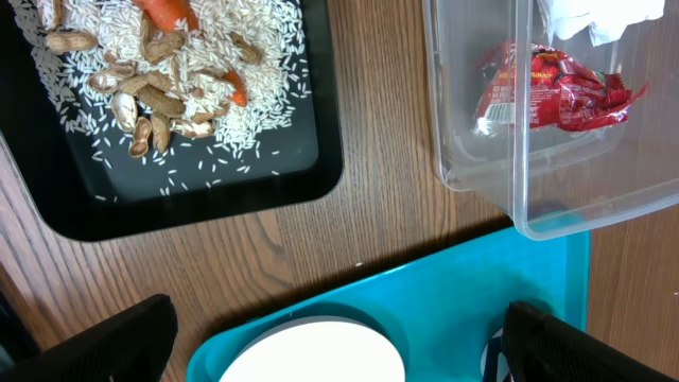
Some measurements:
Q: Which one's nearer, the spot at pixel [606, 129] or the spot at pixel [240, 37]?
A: The spot at pixel [240, 37].
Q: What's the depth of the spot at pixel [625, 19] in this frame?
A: 25.1 cm from the camera.
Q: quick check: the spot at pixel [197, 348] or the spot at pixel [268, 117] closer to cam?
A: The spot at pixel [268, 117], I think.
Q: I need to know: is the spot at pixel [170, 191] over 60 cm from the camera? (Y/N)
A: N.
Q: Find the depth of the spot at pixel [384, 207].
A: Close to 30.1 cm.
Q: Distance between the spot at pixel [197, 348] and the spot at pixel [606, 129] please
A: I'd say 42.1 cm.
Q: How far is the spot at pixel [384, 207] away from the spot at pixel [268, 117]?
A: Around 12.4 cm, point to point.
